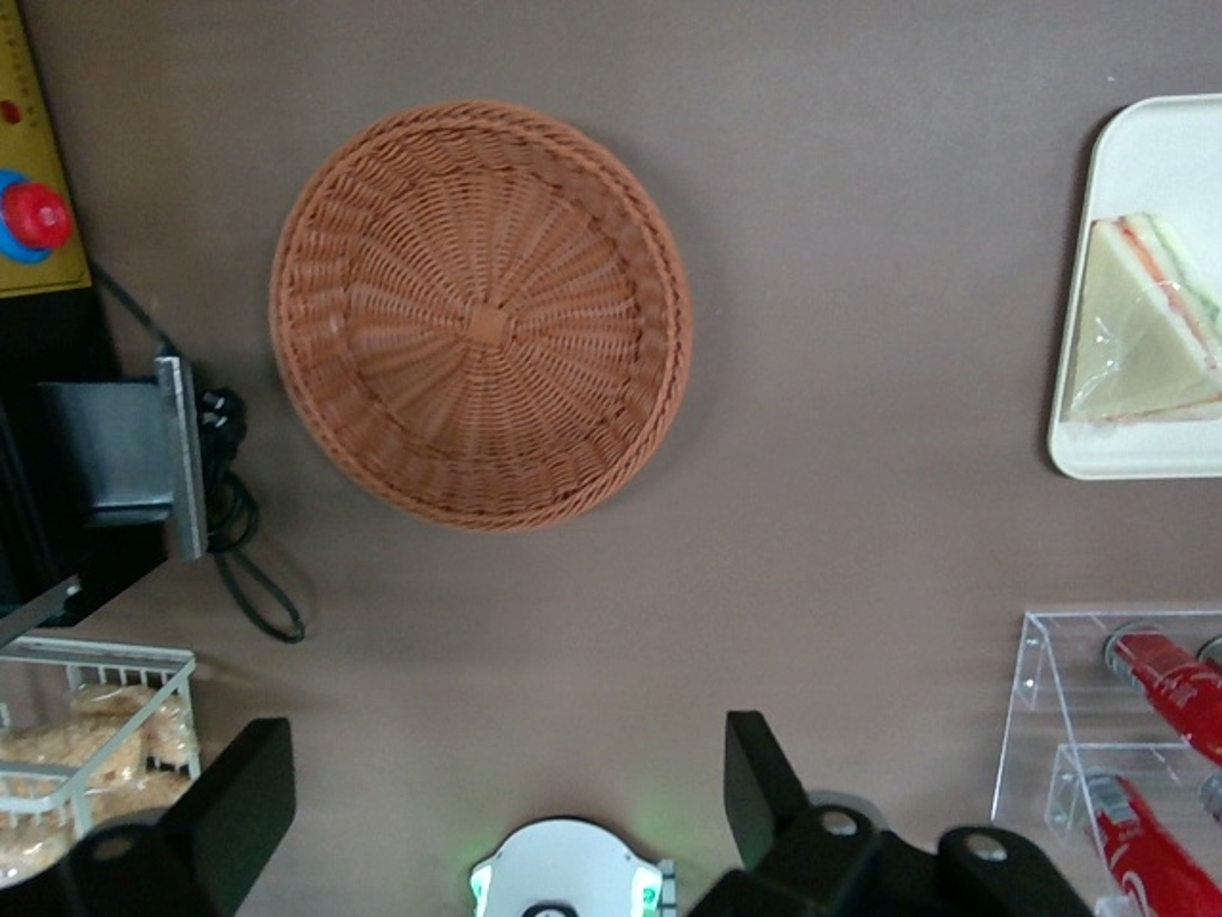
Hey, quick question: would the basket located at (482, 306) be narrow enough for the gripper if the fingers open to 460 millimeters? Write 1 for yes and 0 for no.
1

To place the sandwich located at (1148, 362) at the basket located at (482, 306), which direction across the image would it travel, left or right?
Left.

